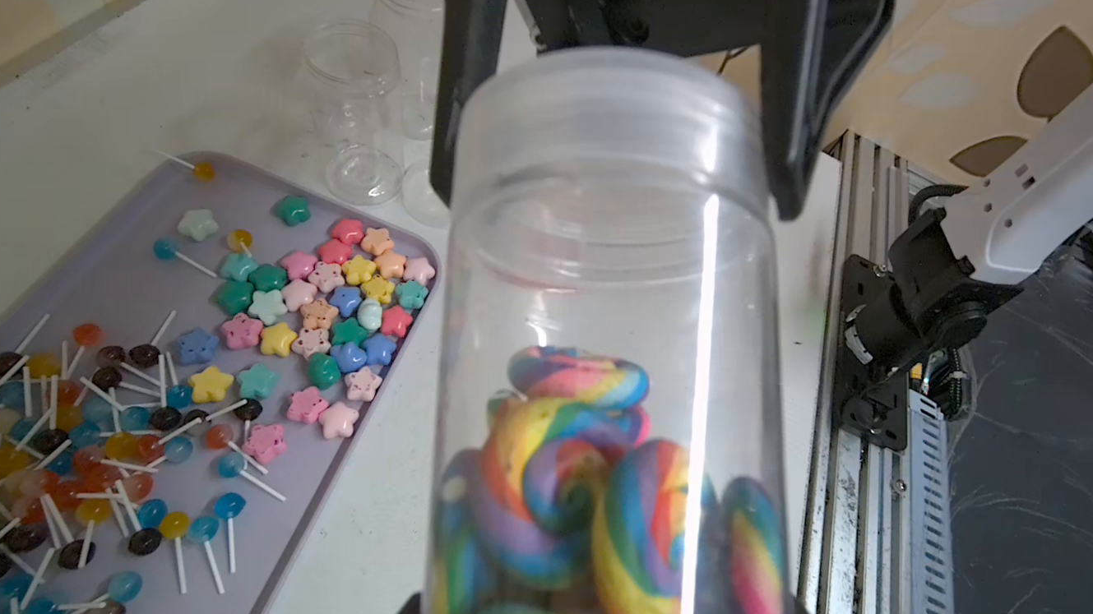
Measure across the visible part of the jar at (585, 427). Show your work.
True span ≈ 5.1 cm
Edge pixels: (437, 427), (780, 427)
Apparent span = 780 − 437 = 343 px
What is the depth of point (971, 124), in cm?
67.3
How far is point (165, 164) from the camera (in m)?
0.423
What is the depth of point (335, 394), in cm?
37.5
